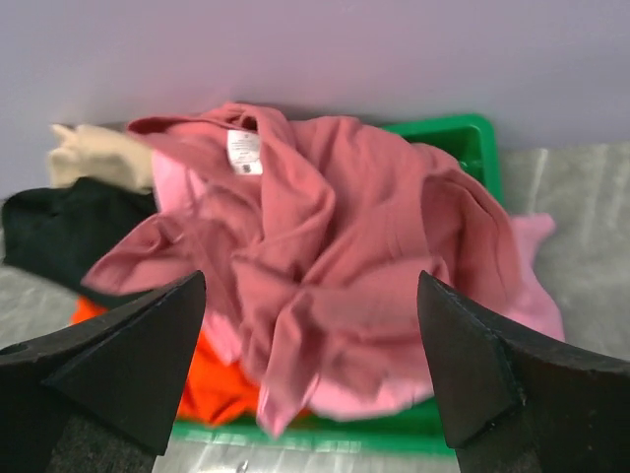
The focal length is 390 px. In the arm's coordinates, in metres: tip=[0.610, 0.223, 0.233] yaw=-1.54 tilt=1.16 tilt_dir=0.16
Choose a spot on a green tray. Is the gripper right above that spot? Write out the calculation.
Green tray: pixel (411, 431)
Spot straight below the gripper: (343, 297)
Gap right in the picture ~ 0.021 m
Gap up in the picture ~ -0.088 m
Picture right, in the arm's axes = (cos(yaw), sin(yaw)) = (cos(-1.54), sin(-1.54)) = (0.031, -1.000)
Picture up, in the arm's axes = (-sin(yaw), cos(yaw)) = (1.000, 0.031)
Move = gap right * picture right + gap up * picture up = 0.021 * (0.031, -1.000) + (-0.088) * (1.000, 0.031) = (-0.087, -0.024) m
New position = tip + move = (0.610, 0.223) + (-0.087, -0.024) = (0.523, 0.199) m
Distance to move = sqrt((-0.087)**2 + (-0.024)**2) = 0.090 m
Lined up (within 0.02 m)? 0.090 >= 0.02, so no
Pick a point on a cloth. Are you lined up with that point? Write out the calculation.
Cloth: pixel (101, 153)
Spot straight below the gripper: (343, 297)
Gap right in the picture ~ -0.176 m
Gap up in the picture ~ 0.106 m
Picture right, in the arm's axes = (cos(yaw), sin(yaw)) = (cos(-1.54), sin(-1.54)) = (0.031, -1.000)
Picture up, in the arm's axes = (-sin(yaw), cos(yaw)) = (1.000, 0.031)
Move = gap right * picture right + gap up * picture up = -0.176 * (0.031, -1.000) + 0.106 * (1.000, 0.031) = (0.101, 0.179) m
New position = tip + move = (0.610, 0.223) + (0.101, 0.179) = (0.711, 0.402) m
Distance to move = sqrt(0.101**2 + 0.179**2) = 0.206 m
Lined up (within 0.02 m)? 0.206 >= 0.02, so no
